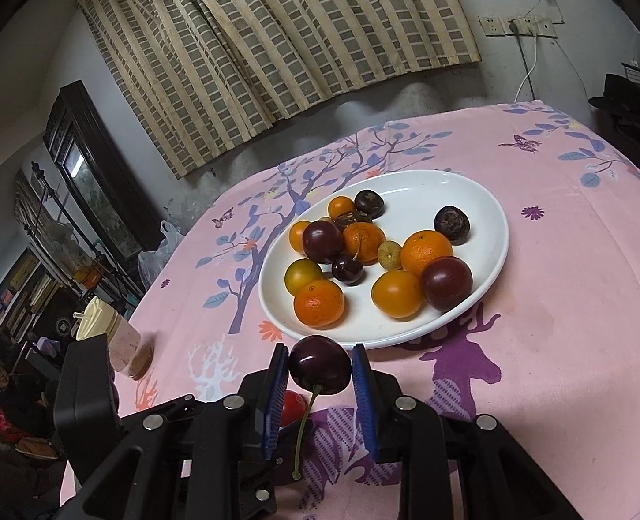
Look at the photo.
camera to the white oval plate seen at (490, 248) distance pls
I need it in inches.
about 7.7 inches
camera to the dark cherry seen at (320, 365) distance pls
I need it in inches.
about 4.4 inches
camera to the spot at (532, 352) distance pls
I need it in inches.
about 5.3 inches
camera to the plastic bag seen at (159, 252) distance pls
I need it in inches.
about 46.6 inches
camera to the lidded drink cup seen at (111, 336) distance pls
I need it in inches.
about 11.0 inches
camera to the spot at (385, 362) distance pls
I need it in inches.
about 7.5 inches
